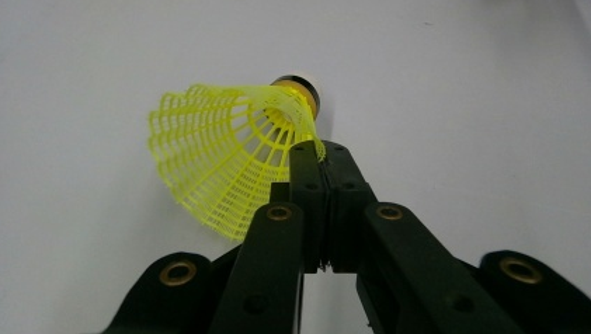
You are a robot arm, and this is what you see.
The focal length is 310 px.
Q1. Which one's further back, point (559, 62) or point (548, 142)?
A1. point (559, 62)

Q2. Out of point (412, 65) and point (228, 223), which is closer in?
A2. point (228, 223)

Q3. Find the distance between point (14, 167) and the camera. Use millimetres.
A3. 140 mm

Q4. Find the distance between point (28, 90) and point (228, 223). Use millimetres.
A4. 138 mm

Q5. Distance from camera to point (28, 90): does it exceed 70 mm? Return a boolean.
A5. true

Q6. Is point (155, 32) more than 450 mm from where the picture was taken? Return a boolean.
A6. false

